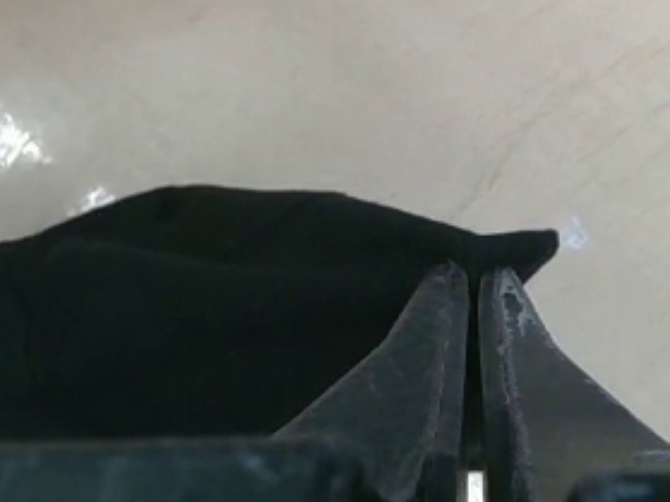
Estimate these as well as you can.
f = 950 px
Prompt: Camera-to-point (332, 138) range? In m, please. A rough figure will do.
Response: The estimated depth of point (332, 138) from the camera is 0.46 metres.

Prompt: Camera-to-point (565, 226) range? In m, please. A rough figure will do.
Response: The estimated depth of point (565, 226) from the camera is 0.46 metres.

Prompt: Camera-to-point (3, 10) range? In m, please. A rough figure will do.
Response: The estimated depth of point (3, 10) from the camera is 0.47 metres.

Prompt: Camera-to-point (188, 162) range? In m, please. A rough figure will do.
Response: The estimated depth of point (188, 162) from the camera is 0.46 metres.

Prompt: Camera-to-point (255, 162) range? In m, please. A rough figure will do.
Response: The estimated depth of point (255, 162) from the camera is 0.46 metres.

